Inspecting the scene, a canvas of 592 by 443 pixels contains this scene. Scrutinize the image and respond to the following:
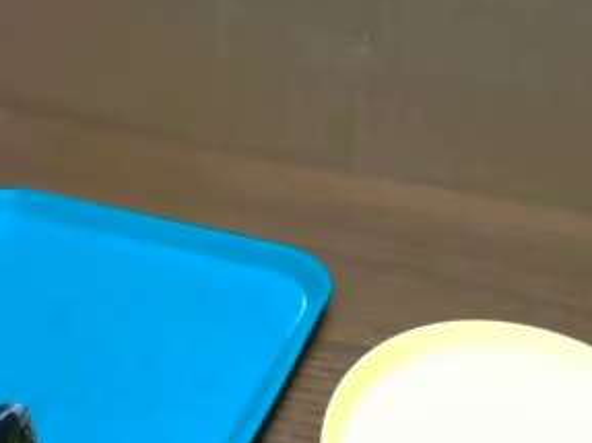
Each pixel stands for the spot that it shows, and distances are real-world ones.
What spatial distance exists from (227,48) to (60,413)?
1.308 feet

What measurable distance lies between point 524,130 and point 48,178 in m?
0.425

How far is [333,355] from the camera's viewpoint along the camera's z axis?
40.5cm

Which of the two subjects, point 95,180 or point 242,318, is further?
point 95,180

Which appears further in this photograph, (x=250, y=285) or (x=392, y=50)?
(x=392, y=50)

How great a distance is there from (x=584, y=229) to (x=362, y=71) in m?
0.245

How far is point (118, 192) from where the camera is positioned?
59.0cm

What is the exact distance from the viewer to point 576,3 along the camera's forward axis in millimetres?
526

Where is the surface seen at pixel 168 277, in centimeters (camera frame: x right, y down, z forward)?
(-8.6, 3.8, 46.9)

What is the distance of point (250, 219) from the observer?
0.554 m

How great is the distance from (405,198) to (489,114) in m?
0.108

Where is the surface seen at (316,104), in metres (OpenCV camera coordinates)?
(0.021, -0.113, 0.639)

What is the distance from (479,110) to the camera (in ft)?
1.934

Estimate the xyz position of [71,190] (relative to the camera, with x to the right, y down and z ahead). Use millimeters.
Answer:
(-189, -27, 586)

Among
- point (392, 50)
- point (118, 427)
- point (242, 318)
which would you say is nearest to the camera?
point (118, 427)

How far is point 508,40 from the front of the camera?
556 millimetres

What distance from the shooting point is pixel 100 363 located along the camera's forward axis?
1.271 feet

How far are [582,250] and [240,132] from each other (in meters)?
0.345

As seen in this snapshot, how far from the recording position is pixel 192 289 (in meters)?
0.457

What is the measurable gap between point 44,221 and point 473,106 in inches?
14.61

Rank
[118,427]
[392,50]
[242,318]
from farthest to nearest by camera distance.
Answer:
[392,50], [242,318], [118,427]

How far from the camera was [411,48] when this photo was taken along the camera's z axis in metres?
0.587

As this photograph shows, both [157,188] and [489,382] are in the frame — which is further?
[157,188]
